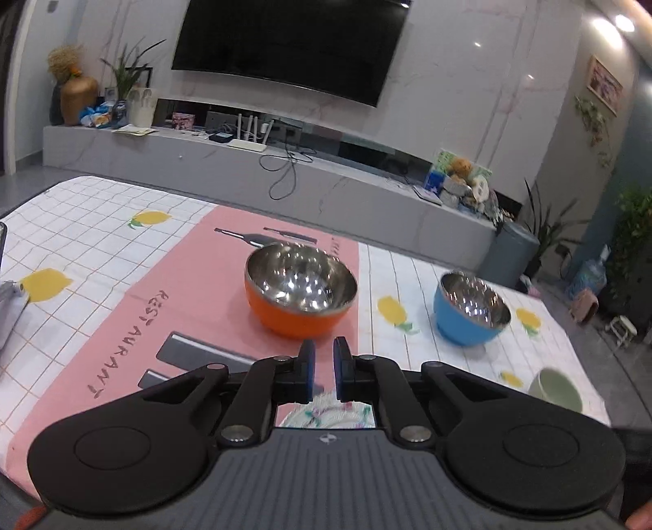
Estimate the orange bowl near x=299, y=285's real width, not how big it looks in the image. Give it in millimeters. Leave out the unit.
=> 123
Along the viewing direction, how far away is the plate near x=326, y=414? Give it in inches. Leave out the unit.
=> 10.0
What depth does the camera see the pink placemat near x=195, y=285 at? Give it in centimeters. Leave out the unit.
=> 37.6
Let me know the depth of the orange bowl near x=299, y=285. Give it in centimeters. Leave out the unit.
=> 37.3
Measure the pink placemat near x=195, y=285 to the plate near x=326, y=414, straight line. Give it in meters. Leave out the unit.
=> 0.237
